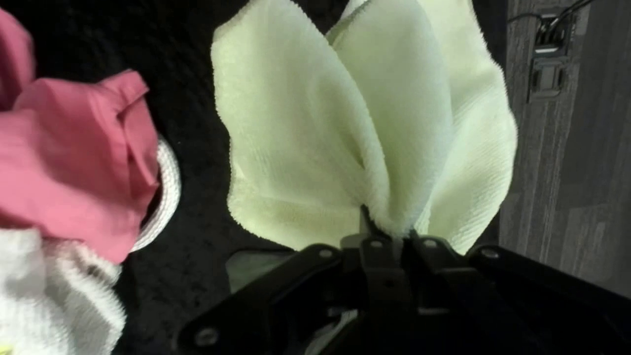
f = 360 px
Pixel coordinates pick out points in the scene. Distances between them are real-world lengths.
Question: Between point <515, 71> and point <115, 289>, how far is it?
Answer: Roughly 1305 millimeters in a straight line.

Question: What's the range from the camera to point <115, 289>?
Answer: Depth: 323 millimeters.

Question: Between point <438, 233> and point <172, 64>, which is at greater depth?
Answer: It's point <172, 64>.

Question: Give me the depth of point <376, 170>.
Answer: 142 millimeters or so.

